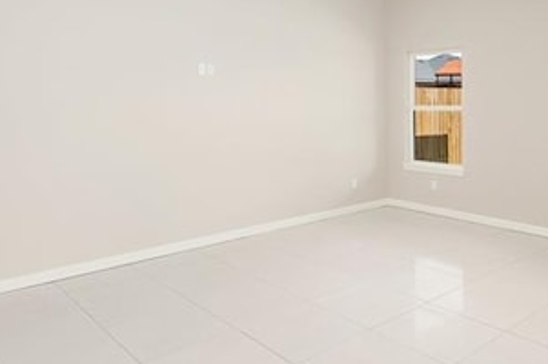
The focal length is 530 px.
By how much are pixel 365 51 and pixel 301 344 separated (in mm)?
4208

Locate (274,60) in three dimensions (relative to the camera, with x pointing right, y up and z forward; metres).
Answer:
(0.02, 1.29, 5.54)

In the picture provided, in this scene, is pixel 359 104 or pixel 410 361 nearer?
pixel 410 361

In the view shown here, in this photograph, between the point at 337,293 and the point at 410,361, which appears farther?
the point at 337,293

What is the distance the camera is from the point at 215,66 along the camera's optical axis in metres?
5.14

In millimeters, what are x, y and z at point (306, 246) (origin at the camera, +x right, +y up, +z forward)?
(336, -581, 5120)

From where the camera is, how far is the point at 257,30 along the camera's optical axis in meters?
5.37

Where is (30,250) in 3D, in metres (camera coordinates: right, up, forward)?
(-1.78, -0.47, 4.37)

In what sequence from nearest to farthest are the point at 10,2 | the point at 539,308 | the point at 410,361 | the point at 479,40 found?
the point at 410,361, the point at 539,308, the point at 10,2, the point at 479,40

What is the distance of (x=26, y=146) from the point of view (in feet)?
14.0

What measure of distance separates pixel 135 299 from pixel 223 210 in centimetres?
155

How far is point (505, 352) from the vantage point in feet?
9.47

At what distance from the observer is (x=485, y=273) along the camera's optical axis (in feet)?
13.5

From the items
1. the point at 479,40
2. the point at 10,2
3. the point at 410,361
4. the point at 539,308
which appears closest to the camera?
the point at 410,361

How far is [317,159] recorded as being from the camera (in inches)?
238

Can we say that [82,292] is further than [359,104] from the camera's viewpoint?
No

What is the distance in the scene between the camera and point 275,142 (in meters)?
5.68

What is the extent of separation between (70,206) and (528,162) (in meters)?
4.24

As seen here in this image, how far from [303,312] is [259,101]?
100 inches

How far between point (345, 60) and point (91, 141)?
3.03m

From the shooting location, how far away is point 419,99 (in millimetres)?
6486

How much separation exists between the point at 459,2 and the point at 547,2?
1050mm

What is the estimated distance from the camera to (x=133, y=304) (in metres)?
3.90
